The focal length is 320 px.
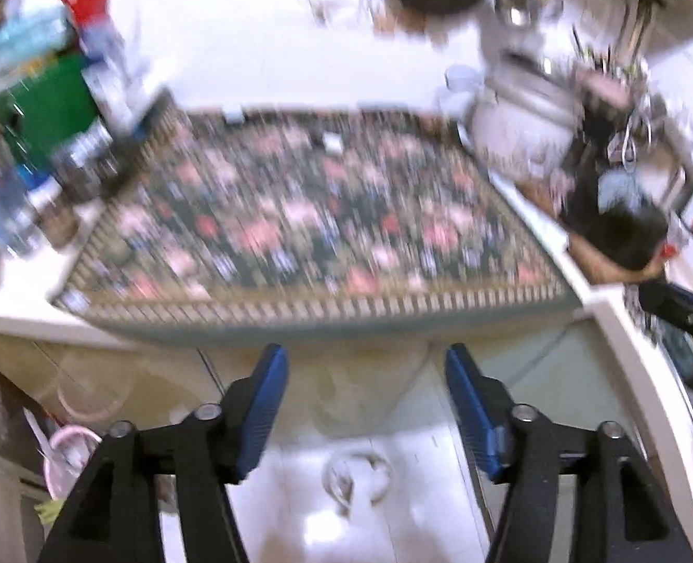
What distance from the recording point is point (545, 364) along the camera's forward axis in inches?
23.96

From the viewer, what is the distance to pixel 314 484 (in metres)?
0.782

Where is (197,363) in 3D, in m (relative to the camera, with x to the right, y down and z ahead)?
(-0.209, 0.116, 0.403)

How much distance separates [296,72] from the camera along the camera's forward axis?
605 millimetres

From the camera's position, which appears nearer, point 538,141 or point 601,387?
point 601,387

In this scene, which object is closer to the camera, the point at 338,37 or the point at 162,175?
the point at 162,175

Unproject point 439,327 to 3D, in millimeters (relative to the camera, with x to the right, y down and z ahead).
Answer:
(107, 54, 358)

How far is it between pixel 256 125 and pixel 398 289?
0.524 m

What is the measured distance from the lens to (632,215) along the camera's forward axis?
393mm

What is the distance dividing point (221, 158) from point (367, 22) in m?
0.435

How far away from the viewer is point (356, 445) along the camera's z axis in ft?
2.711

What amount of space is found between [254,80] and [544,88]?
2.055 feet

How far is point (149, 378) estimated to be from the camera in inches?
16.71

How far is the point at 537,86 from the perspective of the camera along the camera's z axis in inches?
18.09

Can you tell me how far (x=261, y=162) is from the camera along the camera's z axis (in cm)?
53.4

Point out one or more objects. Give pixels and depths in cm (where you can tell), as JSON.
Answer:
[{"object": "small white scrap", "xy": [333, 142], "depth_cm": 62.4}, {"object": "green box", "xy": [55, 95]}, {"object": "white cooker", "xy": [522, 122], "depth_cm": 52.1}, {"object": "floral mat", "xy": [314, 215], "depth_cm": 45.0}]

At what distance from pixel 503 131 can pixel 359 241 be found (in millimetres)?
429

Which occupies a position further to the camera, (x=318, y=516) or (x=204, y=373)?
(x=318, y=516)
